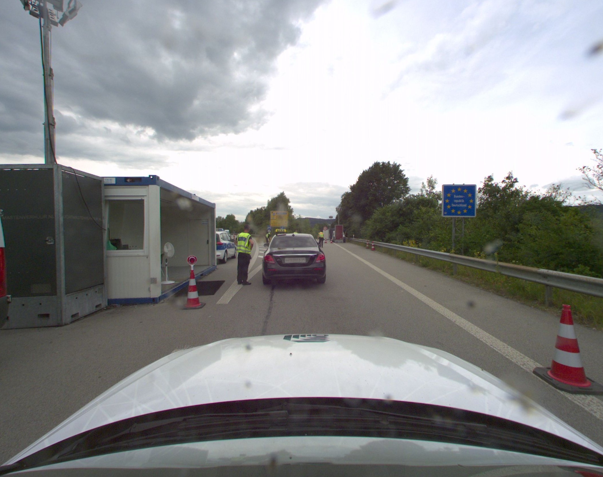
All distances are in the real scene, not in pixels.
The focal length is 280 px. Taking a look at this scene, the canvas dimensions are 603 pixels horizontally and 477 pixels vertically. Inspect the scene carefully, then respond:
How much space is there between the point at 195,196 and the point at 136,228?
272 centimetres

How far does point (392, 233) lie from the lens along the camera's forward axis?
911 inches

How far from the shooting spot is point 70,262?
193 inches

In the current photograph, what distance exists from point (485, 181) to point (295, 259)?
1173cm

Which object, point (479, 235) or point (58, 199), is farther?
point (479, 235)

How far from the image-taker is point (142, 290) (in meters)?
6.12

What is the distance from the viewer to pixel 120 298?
20.1ft

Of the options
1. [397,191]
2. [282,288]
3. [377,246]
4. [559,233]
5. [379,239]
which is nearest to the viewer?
[282,288]

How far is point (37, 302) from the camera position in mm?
4667

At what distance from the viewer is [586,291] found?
465 centimetres

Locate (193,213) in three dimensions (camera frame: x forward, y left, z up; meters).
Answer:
(11.89, 4.64, 1.09)

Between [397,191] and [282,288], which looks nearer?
[282,288]

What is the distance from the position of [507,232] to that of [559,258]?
672 cm

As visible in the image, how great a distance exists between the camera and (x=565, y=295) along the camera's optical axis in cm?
538

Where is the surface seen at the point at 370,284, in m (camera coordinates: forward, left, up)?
(7.85, -1.96, -1.28)

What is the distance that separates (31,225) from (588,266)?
11.7 meters

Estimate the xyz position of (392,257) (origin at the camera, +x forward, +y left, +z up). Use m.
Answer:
(16.02, -5.29, -1.09)

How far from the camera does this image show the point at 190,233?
12.0m

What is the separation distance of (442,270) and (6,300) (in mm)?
11338

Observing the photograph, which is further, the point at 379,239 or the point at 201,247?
the point at 379,239

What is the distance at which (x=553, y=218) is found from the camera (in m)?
9.34

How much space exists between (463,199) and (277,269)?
10.1 meters

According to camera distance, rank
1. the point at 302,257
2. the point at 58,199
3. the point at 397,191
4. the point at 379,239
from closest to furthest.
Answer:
the point at 58,199
the point at 302,257
the point at 379,239
the point at 397,191
